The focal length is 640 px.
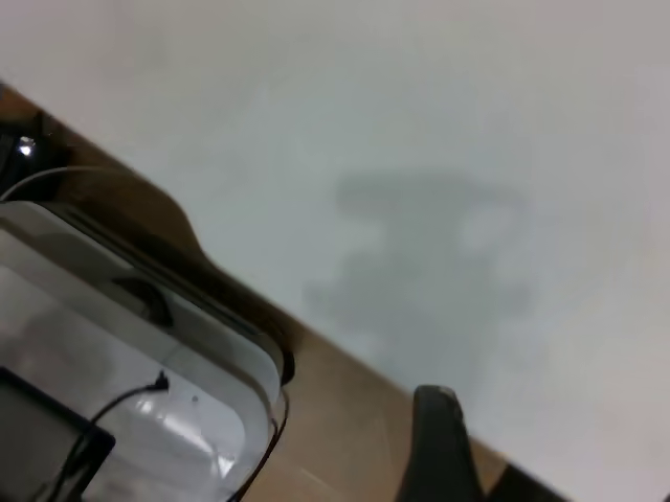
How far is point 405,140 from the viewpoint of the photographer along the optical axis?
45.7 cm

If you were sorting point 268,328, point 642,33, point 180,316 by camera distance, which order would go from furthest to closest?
point 268,328 > point 180,316 > point 642,33

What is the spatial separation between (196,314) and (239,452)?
240mm

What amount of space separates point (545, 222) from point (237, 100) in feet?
0.783

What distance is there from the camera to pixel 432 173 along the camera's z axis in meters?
0.460

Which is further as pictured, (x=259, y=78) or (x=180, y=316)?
(x=180, y=316)

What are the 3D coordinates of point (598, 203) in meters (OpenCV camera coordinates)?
(0.192, -0.038, 0.459)

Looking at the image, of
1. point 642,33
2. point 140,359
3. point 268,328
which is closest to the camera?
point 642,33

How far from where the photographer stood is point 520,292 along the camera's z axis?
471 millimetres

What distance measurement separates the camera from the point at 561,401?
0.482 m

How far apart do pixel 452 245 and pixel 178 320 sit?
26.99 inches

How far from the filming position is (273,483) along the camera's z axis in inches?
55.28

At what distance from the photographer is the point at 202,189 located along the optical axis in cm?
46.7

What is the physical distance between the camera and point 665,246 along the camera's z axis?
46.2 cm

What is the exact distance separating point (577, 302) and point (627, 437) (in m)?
0.112

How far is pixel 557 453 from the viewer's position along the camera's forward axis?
19.22 inches

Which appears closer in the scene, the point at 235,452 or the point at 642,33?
the point at 642,33

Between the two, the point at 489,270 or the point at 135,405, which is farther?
the point at 135,405

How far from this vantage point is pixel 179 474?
962mm

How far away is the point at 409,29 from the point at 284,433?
1093 millimetres

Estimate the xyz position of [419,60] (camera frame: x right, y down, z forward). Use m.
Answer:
(0.063, -0.138, 0.448)

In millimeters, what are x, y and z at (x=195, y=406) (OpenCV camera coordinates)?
(-196, 220, 935)

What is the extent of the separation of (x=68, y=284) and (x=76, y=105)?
549 mm
